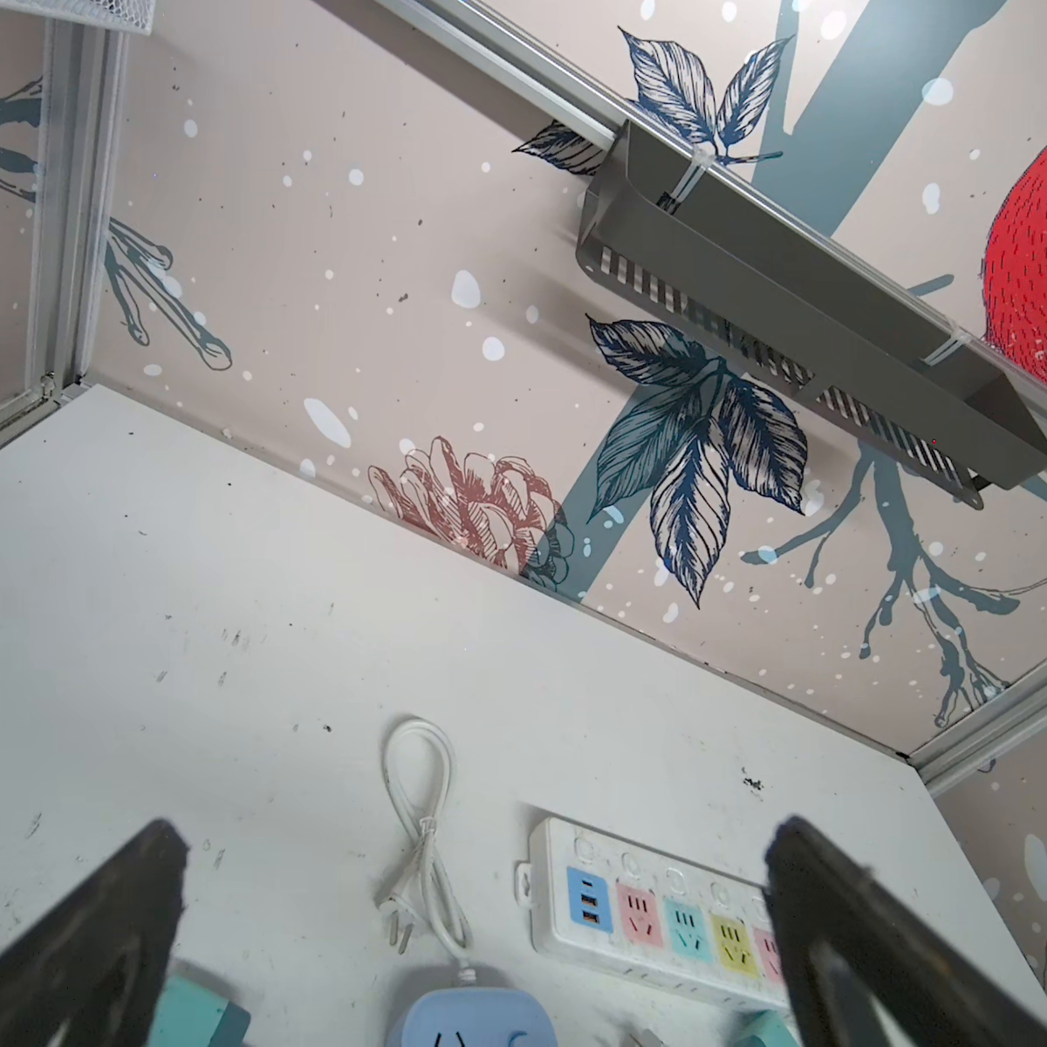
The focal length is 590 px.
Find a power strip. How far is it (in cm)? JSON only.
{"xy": [635, 913], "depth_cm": 41.8}
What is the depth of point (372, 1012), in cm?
33.1
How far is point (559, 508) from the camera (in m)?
0.695
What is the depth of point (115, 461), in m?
0.534
